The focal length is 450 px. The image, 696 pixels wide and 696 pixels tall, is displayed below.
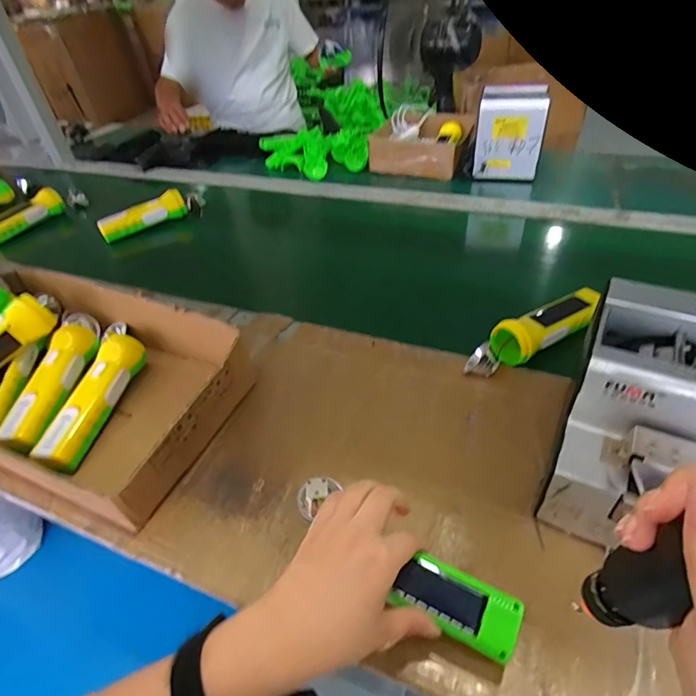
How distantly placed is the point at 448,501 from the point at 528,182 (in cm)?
74.3

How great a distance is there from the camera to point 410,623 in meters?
0.303

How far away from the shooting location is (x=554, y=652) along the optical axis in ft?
1.054

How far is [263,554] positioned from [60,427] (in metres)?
0.252

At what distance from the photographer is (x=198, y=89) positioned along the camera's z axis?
1.571 meters

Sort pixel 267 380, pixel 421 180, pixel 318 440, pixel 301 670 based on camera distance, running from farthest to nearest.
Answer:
pixel 421 180, pixel 267 380, pixel 318 440, pixel 301 670

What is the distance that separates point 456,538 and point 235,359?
0.282 meters

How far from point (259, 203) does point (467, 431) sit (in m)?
1.440

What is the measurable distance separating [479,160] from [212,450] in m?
0.756

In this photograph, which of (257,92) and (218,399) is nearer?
(218,399)

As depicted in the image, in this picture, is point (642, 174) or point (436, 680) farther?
point (642, 174)

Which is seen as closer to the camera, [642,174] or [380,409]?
[380,409]

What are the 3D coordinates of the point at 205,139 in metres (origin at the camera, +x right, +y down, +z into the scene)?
(-0.360, -0.527, 1.126)

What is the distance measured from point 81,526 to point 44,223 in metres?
0.771

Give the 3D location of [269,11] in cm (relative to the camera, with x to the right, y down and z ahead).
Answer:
(-27.3, -116.7, 154.6)

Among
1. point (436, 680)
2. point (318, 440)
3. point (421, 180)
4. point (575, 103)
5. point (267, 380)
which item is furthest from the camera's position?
point (575, 103)

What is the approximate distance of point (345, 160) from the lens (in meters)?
1.027

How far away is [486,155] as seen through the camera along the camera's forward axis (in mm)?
885

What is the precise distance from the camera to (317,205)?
5.919 feet

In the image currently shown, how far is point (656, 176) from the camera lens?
3.376 ft

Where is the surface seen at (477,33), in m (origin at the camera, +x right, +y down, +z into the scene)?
(0.320, -0.781, 1.106)

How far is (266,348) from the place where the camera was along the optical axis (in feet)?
1.920

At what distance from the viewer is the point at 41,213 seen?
3.025 ft
